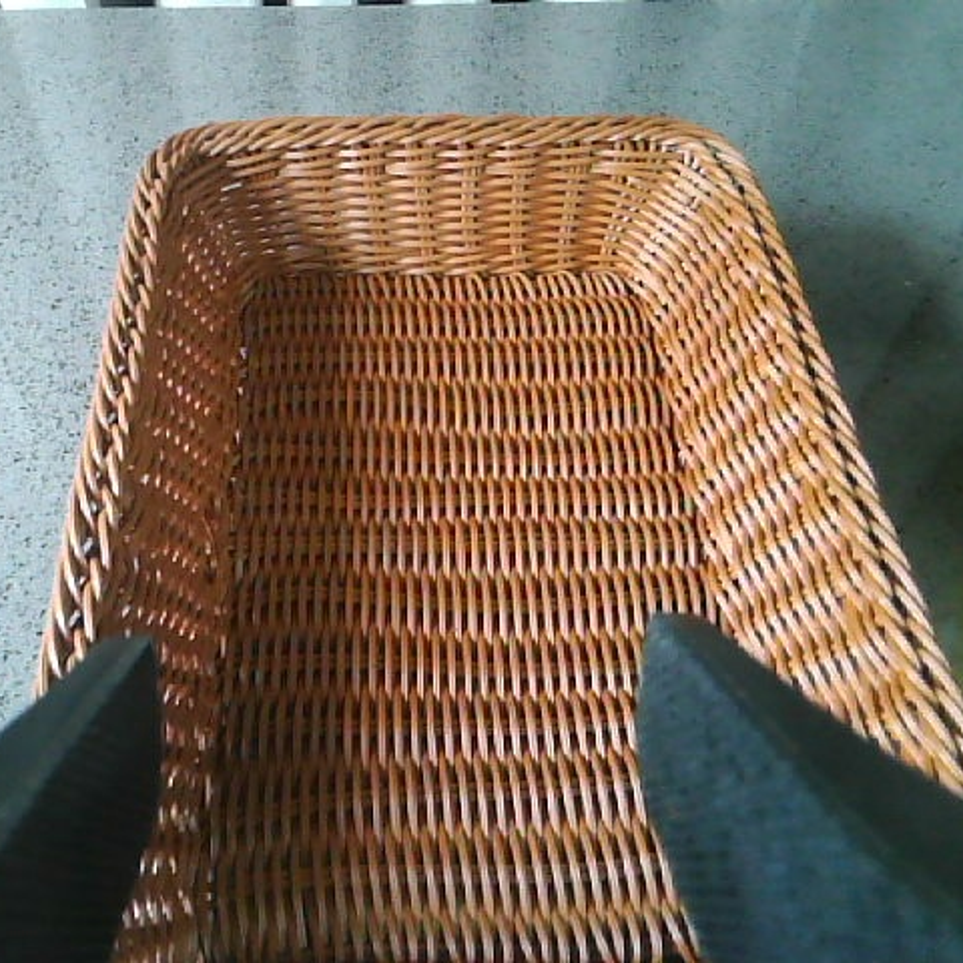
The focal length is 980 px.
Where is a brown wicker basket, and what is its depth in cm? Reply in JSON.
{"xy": [424, 137], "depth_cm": 40.3}
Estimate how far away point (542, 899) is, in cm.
28.2
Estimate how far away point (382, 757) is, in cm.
30.5
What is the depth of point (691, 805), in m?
0.10
